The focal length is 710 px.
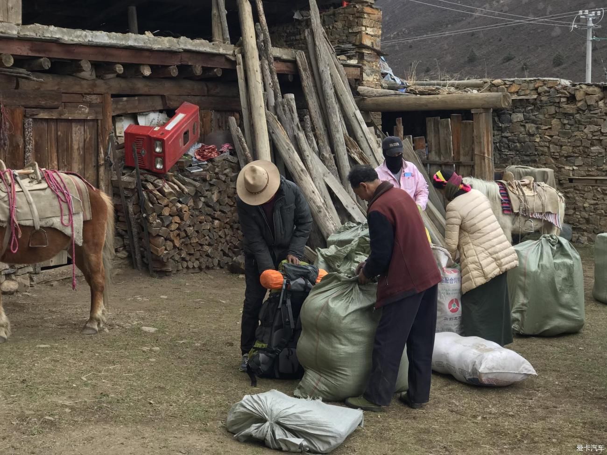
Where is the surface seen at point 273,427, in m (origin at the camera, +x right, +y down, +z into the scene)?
(-0.18, 1.20, 4.25)

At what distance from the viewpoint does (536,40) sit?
4825 centimetres

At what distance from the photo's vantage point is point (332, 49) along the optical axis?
39.2 feet

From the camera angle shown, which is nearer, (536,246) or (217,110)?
(536,246)

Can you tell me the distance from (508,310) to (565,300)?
3.65 feet

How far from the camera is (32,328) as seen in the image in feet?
22.6

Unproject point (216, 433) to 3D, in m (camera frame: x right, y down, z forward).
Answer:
(-0.54, 1.29, 4.43)

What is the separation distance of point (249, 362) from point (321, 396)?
0.71 m

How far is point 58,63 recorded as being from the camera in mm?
8891

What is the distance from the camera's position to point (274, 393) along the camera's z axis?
15.0 ft

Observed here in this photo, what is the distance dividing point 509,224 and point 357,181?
3.94 m

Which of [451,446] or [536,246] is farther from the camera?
[536,246]

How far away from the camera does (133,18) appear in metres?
11.5

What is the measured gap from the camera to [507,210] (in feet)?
27.3

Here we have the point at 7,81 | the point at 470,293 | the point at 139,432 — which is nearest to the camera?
the point at 139,432

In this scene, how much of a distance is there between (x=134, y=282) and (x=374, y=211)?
18.1 feet

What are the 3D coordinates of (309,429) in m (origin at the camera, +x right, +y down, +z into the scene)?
(0.04, 1.19, 4.19)

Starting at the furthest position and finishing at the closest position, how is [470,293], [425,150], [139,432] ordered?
[425,150] → [470,293] → [139,432]

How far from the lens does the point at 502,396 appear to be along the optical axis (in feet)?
18.1

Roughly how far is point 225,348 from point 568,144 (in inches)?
369

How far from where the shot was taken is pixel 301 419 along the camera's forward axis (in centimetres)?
423

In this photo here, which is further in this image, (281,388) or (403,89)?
(403,89)

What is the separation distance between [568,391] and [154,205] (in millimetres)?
5898
